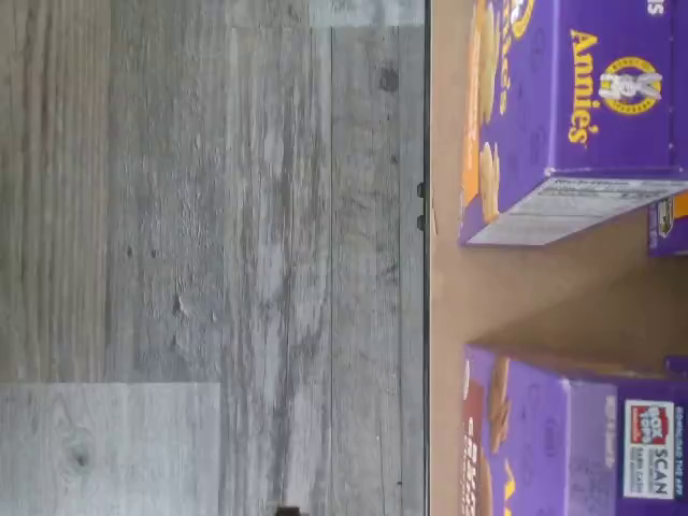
[INFO] point (393, 455) camera range: 17 in
[INFO] deeper of point (254, 440) and point (668, 151): point (254, 440)
[INFO] distance from camera to point (312, 362): 17 in
[INFO] distance camera to point (355, 243): 18 in
